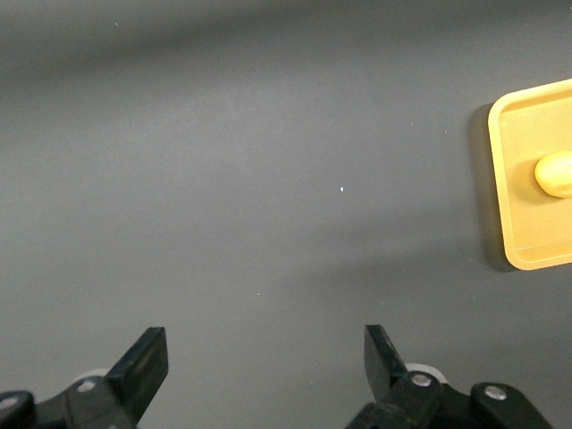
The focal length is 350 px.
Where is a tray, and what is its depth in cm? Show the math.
Pixel: (509, 197)
Edge pixels: (529, 88), (529, 269)
Size in the image = 269 - 88 = 181 px
Physical size ≈ 26.5 cm
Depth = focal length * physical size / size in the image = 350 * 26.5 / 181 = 51.2 cm
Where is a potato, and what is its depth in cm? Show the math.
Pixel: (559, 173)
Edge pixels: (553, 154), (553, 196)
Size in the image = 196 - 154 = 42 px
Physical size ≈ 6.0 cm
Depth = focal length * physical size / size in the image = 350 * 6.0 / 42 = 50.0 cm
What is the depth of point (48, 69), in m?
0.531
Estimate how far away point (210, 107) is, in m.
0.530
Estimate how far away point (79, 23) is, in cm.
51.9
